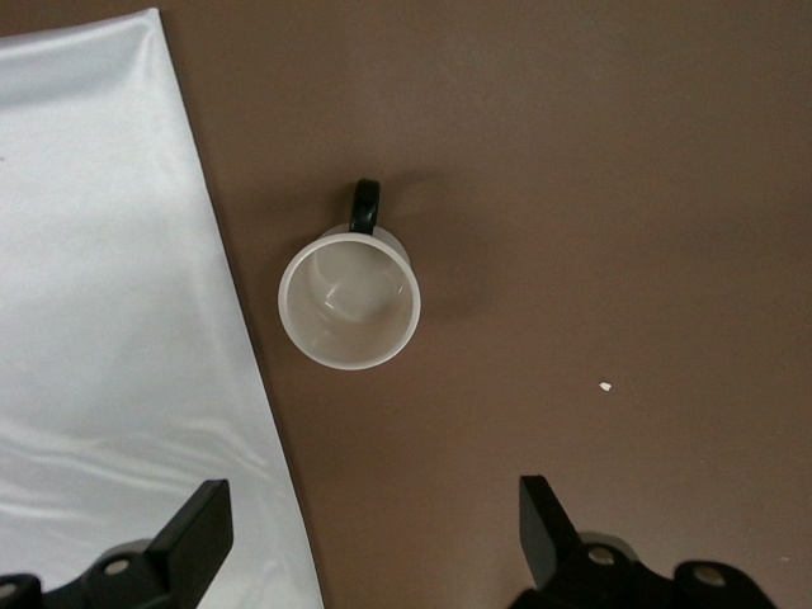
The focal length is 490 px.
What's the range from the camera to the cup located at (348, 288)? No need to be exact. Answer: approx. 414 mm
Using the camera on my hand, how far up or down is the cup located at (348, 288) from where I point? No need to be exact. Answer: up 45 mm
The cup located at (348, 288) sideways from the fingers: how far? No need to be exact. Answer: left 38 mm
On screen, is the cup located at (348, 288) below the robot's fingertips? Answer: no
